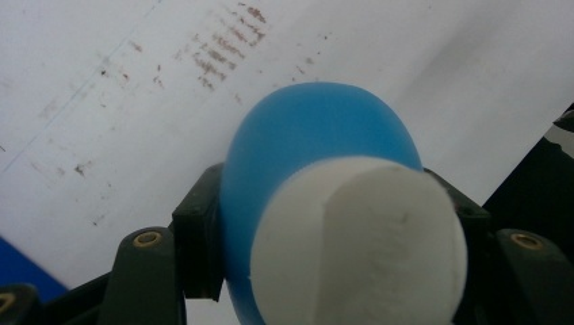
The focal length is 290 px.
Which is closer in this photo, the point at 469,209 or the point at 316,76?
the point at 469,209

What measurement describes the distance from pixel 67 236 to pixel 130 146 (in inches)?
3.31

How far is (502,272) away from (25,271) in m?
0.286

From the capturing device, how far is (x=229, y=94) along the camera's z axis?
227 mm

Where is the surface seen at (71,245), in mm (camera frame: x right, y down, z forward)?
(-166, 63, 223)

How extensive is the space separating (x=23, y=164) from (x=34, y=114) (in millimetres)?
39

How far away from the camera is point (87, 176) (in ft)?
0.730

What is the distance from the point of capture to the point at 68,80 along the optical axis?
8.66 inches

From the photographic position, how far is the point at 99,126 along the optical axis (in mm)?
222

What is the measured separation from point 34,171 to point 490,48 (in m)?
0.369

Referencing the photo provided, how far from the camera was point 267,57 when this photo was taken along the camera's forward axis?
0.227 metres

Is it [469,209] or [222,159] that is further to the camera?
[222,159]

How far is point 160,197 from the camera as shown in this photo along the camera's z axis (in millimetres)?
226

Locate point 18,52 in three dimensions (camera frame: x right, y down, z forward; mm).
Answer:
(-201, -83, 218)

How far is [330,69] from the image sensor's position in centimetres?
23.0

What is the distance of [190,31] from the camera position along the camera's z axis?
22.4 centimetres

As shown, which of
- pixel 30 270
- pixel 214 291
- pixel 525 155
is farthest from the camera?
pixel 525 155
